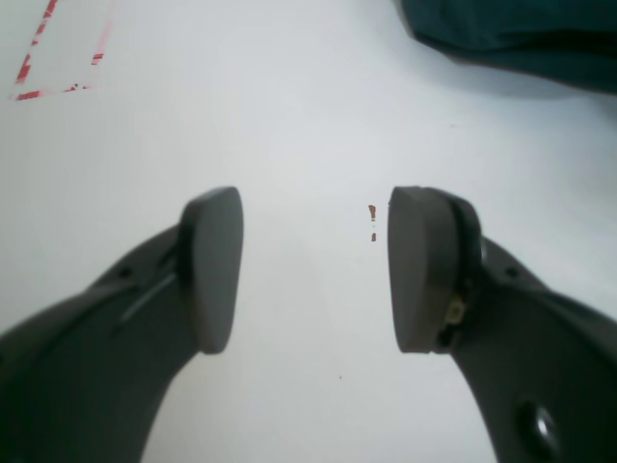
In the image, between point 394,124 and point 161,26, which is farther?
point 161,26

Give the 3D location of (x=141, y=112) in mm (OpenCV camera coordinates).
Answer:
(-127, -92, 303)

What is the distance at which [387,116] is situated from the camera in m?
0.25

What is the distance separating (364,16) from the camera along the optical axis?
0.30m

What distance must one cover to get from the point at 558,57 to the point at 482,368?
9.00 inches

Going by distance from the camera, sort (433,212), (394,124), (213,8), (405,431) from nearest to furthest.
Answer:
(433,212) → (405,431) → (394,124) → (213,8)

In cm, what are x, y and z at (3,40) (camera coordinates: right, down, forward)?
(-31.1, -19.5, 40.5)

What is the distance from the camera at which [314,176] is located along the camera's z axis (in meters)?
0.24

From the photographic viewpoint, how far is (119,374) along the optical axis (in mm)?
72

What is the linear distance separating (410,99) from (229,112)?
12.8 cm

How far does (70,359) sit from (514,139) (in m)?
0.23

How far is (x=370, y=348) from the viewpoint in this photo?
0.600ft

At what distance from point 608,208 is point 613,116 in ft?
0.21

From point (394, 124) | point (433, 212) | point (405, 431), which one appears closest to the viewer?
point (433, 212)

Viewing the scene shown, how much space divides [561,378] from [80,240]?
0.891 ft

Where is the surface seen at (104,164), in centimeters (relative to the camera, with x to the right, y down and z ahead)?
(-14.6, -4.8, 28.4)

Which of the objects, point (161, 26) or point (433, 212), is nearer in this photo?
point (433, 212)

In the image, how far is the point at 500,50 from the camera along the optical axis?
0.800 ft

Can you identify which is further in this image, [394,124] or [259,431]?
[394,124]

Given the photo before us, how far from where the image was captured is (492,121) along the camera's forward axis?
229 mm

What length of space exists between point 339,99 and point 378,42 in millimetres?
62

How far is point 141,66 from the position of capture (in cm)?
33.1

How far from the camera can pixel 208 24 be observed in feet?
1.12
